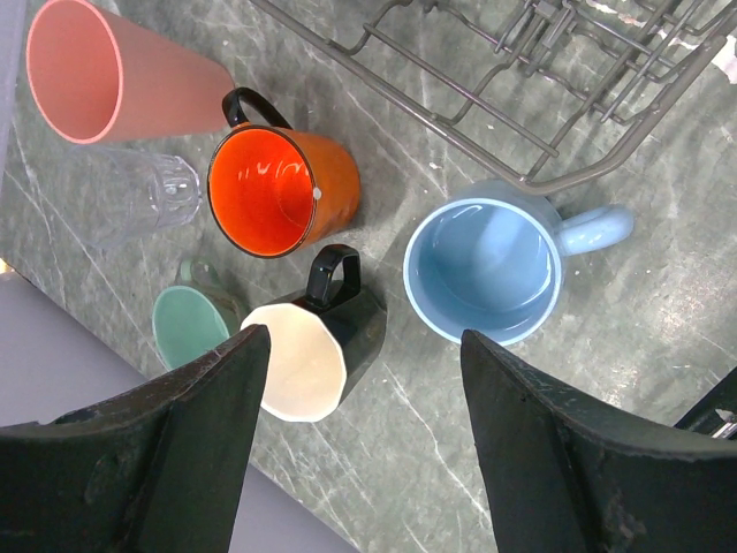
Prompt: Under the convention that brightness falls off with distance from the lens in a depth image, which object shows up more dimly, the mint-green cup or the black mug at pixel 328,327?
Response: The mint-green cup

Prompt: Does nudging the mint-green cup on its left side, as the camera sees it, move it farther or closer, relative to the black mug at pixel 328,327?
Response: Closer

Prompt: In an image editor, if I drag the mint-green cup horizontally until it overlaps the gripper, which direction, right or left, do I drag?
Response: Right

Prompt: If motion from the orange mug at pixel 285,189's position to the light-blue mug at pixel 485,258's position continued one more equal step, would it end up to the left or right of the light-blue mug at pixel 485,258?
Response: Right

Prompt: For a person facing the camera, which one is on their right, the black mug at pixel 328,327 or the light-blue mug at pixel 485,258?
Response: The black mug

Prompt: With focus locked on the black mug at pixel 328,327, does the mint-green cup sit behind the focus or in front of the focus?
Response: Behind the focus

